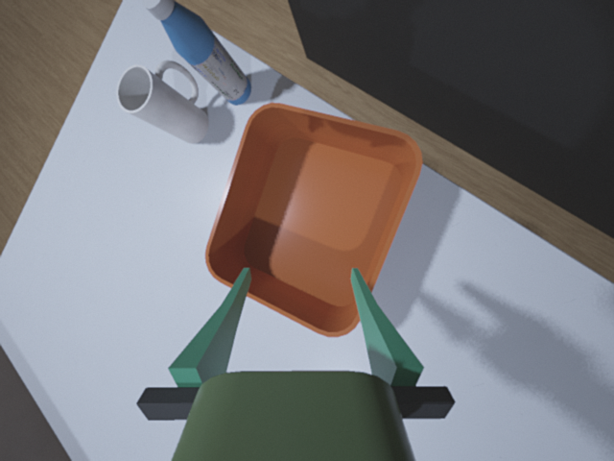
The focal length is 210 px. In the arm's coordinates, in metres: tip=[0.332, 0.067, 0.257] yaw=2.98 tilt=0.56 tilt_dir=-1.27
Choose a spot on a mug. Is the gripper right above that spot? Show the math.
Mug: pixel (162, 102)
Going straight down, the gripper lands at: (334, 251)
Offset right in the image: about -0.237 m
Offset up in the image: about 0.218 m
Image right, in the arm's axes = (cos(yaw), sin(yaw)) = (cos(2.98), sin(2.98)) = (-0.987, 0.161)
Image up, in the arm's axes = (-sin(yaw), cos(yaw)) = (-0.161, -0.987)
Move = offset right * image right + offset up * image up = -0.237 * (-0.987, 0.161) + 0.218 * (-0.161, -0.987) = (0.199, -0.253) m
New position = tip + move = (0.332, 0.067) + (0.199, -0.253) = (0.531, -0.186) m
Distance to move = sqrt(0.199^2 + (-0.253)^2) = 0.322 m
Lined up (within 0.02 m)? 0.322 >= 0.02, so no
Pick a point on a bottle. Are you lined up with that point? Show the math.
Bottle: pixel (201, 49)
Going straight down, the gripper lands at: (334, 251)
Offset right in the image: about -0.154 m
Offset up in the image: about 0.262 m
Image right, in the arm's axes = (cos(yaw), sin(yaw)) = (cos(2.98), sin(2.98)) = (-0.987, 0.161)
Image up, in the arm's axes = (-sin(yaw), cos(yaw)) = (-0.161, -0.987)
Move = offset right * image right + offset up * image up = -0.154 * (-0.987, 0.161) + 0.262 * (-0.161, -0.987) = (0.110, -0.283) m
New position = tip + move = (0.332, 0.067) + (0.110, -0.283) = (0.442, -0.216) m
Distance to move = sqrt(0.110^2 + (-0.283)^2) = 0.304 m
Lined up (within 0.02 m)? 0.304 >= 0.02, so no
